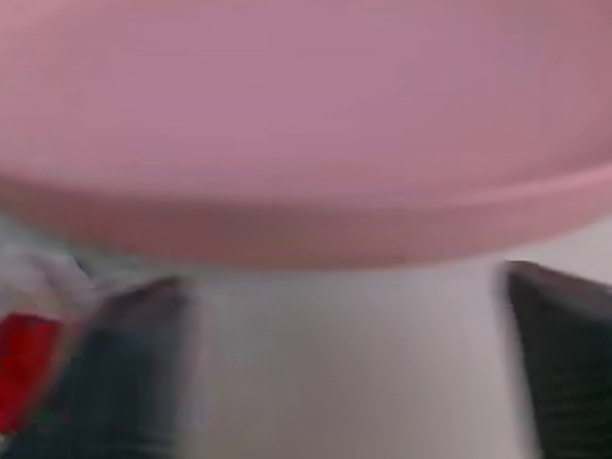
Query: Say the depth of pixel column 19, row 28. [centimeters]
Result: 21.4
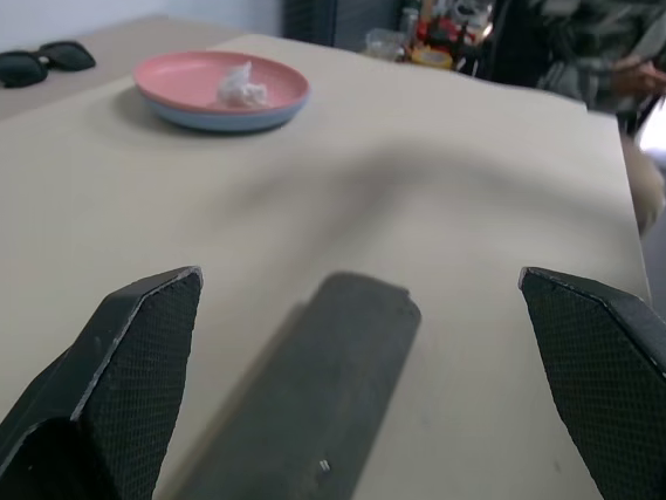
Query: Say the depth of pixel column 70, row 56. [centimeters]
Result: 58.7
